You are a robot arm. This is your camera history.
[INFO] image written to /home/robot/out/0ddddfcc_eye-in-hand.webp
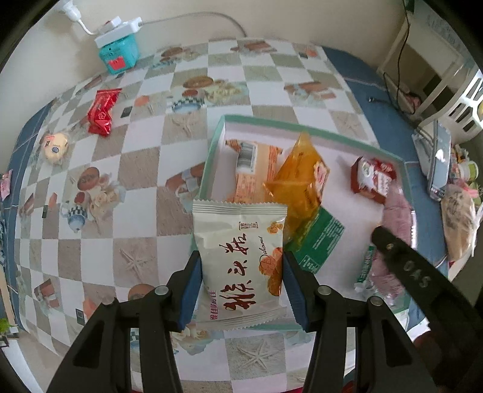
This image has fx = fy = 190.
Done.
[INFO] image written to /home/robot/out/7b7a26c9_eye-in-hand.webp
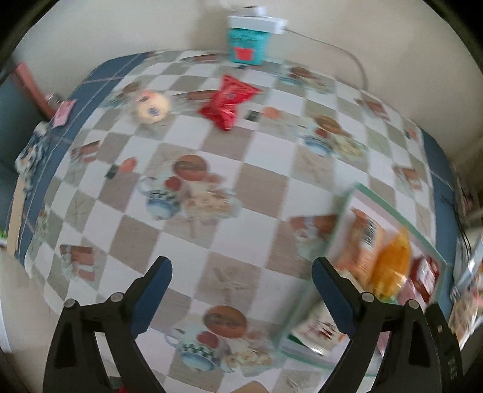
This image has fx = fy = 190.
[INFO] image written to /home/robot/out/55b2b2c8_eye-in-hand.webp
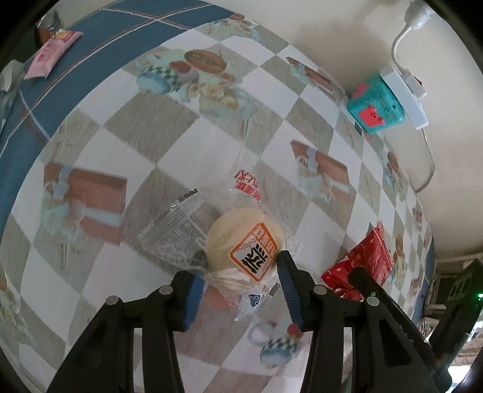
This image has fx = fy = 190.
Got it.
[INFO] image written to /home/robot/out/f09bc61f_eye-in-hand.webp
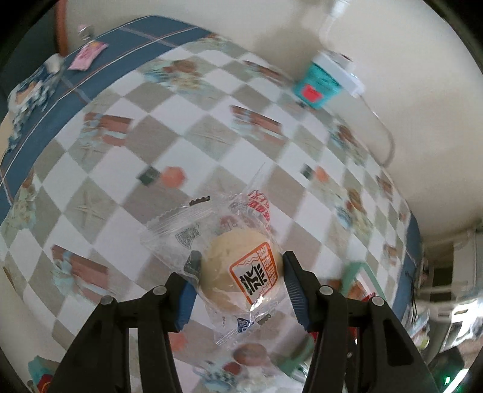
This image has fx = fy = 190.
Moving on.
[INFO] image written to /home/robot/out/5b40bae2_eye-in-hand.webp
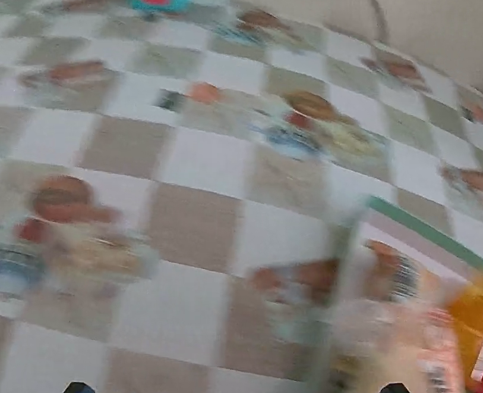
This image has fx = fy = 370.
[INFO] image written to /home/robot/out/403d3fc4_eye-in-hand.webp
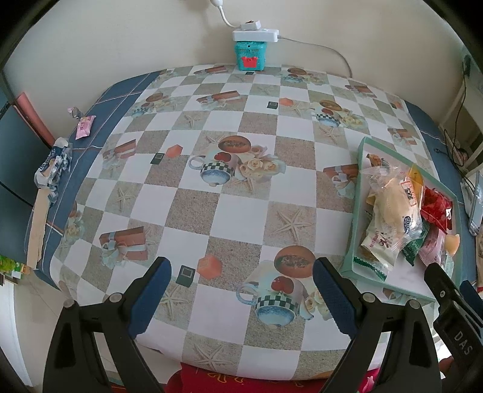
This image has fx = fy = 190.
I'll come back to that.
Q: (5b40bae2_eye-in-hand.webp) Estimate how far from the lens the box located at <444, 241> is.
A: 26.2 cm
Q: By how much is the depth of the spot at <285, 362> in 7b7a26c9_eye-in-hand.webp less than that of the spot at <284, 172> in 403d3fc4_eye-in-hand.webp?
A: 9.6 cm
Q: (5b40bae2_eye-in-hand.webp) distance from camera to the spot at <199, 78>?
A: 34.4 cm
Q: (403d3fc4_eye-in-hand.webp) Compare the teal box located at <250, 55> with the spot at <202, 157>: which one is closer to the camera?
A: the spot at <202, 157>
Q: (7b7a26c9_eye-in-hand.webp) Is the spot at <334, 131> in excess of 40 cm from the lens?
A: no
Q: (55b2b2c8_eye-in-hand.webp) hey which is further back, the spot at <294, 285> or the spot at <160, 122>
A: the spot at <160, 122>
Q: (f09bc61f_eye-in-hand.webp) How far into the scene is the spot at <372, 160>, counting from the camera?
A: 39.4 cm
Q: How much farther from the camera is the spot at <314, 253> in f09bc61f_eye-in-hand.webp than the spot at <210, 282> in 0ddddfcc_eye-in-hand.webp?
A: 16.0 cm
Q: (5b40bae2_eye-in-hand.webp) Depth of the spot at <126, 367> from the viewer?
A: 18.8 cm
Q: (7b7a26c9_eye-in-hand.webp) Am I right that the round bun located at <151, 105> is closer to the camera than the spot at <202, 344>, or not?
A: no
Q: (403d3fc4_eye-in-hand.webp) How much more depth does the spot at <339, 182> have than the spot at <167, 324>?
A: 7.0 cm
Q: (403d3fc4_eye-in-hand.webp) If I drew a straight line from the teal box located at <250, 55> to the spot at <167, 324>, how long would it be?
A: 57.1 cm
